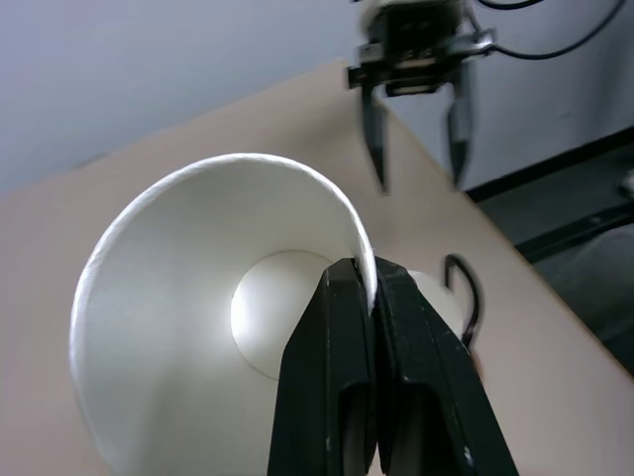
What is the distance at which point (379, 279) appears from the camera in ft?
0.249

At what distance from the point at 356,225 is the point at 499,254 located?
32.0 centimetres

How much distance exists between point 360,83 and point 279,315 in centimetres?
16.3

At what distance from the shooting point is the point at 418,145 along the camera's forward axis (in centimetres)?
46.2

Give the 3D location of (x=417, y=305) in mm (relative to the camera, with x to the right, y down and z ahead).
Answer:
(18, 12, 70)

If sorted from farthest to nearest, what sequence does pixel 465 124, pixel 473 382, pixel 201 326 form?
pixel 465 124 > pixel 201 326 > pixel 473 382

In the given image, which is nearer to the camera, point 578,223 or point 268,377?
point 268,377

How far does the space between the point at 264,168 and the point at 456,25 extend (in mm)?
213

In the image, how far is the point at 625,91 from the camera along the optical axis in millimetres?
945

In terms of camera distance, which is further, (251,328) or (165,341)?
(251,328)

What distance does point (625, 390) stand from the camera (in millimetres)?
271

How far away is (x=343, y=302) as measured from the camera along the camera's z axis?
0.229 feet

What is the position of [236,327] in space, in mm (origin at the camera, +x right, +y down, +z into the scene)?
(-32, 34, 149)

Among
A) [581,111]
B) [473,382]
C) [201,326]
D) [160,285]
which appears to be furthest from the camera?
[581,111]

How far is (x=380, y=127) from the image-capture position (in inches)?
9.11

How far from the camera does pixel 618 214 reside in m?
0.966

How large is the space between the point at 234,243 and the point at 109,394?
62mm

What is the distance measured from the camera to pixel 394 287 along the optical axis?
0.074m

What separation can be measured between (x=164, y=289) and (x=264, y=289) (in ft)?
0.141

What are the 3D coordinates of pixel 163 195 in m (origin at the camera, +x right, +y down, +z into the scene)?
(-0.036, -0.010, 0.090)

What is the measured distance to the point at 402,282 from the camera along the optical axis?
0.246 feet

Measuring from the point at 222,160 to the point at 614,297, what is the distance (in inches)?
20.08
